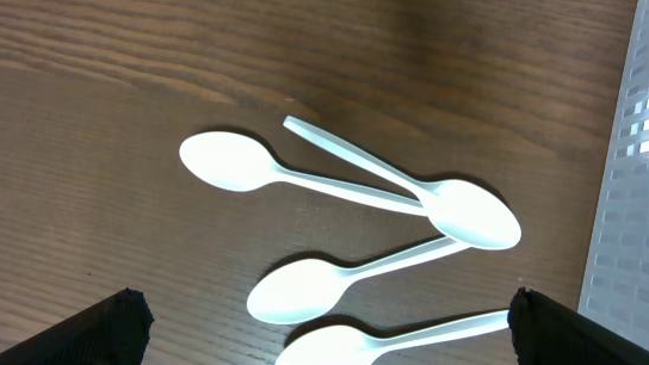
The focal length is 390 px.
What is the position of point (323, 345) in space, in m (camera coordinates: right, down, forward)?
(0.000, 0.104, 0.249)

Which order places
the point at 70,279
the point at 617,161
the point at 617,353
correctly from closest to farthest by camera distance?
1. the point at 617,353
2. the point at 617,161
3. the point at 70,279

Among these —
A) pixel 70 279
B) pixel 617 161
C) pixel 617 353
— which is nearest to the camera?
pixel 617 353

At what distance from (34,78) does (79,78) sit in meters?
0.035

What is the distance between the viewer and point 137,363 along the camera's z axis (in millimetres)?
96

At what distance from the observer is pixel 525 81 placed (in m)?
0.260

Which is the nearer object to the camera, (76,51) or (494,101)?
(494,101)

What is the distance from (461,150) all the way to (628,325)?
0.424 feet

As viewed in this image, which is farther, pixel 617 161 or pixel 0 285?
pixel 0 285

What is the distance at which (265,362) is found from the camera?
0.841ft

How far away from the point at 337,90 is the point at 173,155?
0.403 ft

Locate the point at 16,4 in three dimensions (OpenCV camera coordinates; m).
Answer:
(-0.233, -0.135, 0.287)

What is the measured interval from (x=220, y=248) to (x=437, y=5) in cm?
22.6

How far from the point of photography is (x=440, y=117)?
26.1 cm

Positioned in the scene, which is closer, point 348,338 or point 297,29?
point 348,338

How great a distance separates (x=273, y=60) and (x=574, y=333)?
244 mm

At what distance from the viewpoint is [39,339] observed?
0.225 feet

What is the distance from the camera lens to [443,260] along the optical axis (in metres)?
0.254

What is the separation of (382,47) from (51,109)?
242mm

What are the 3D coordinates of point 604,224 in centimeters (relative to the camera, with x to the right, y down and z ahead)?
(17.4, 2.6, 24.0)

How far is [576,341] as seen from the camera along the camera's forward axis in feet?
0.232

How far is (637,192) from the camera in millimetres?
213

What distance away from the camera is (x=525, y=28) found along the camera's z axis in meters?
0.262
